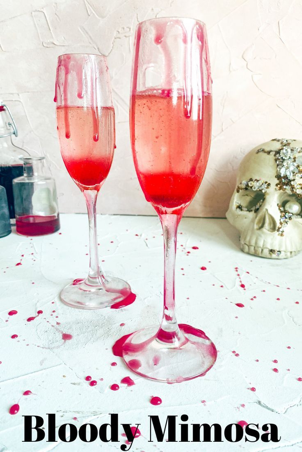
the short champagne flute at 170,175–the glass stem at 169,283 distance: 7.7 cm
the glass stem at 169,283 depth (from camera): 37.6 cm
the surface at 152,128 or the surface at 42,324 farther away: The surface at 42,324
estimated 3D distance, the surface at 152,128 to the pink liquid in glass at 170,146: 1.4 cm
